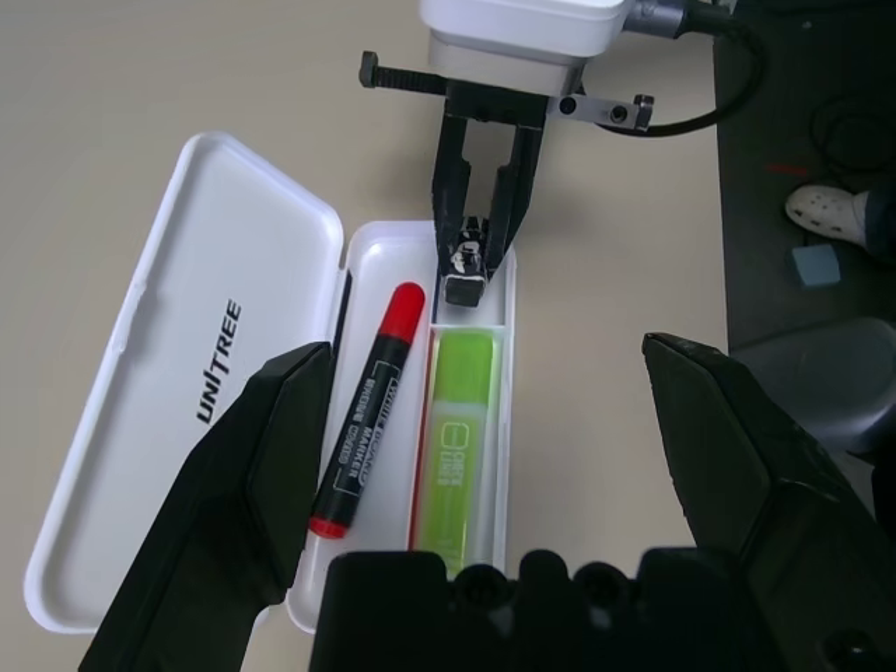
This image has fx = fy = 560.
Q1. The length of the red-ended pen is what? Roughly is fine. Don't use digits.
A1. twelve centimetres

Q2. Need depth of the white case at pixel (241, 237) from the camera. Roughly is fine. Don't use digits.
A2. twenty-five centimetres

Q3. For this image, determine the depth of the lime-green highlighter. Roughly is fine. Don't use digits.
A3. twenty-five centimetres

